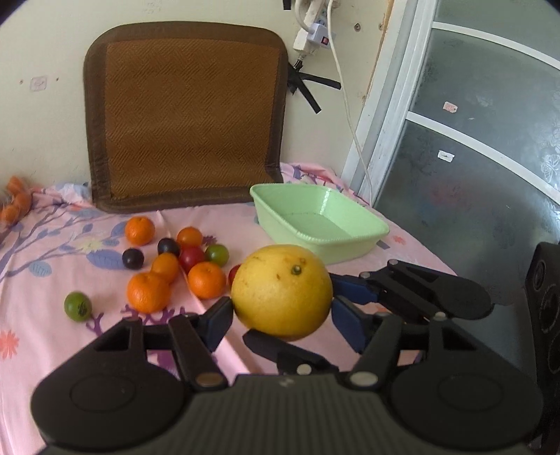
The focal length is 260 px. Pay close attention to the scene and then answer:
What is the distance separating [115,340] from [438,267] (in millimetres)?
486

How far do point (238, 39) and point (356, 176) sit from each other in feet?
1.58

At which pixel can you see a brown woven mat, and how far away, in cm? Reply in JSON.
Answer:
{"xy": [184, 114], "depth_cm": 39.5}

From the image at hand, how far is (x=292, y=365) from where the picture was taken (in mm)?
124

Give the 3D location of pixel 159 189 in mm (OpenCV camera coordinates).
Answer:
(-226, -92, 419)

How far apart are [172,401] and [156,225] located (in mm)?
333

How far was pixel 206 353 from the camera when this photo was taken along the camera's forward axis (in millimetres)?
73

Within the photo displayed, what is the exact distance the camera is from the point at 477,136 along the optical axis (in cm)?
41.3

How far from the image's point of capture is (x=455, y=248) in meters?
0.52

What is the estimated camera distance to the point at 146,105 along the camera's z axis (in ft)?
1.15

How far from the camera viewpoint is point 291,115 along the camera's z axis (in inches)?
21.02

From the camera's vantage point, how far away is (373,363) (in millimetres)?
63

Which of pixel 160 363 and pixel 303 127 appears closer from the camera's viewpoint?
pixel 160 363

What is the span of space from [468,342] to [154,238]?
33.4 centimetres

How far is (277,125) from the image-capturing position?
19.88 inches

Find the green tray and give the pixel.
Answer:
(378, 229)

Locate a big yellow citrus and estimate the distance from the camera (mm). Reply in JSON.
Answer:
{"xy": [281, 292], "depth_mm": 133}

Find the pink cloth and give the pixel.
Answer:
(42, 353)

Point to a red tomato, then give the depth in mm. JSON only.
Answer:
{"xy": [191, 256], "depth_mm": 263}

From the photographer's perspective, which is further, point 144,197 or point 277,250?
point 144,197

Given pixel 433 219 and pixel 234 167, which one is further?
pixel 433 219

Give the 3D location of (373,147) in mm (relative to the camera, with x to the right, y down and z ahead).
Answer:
(241, -259, 660)
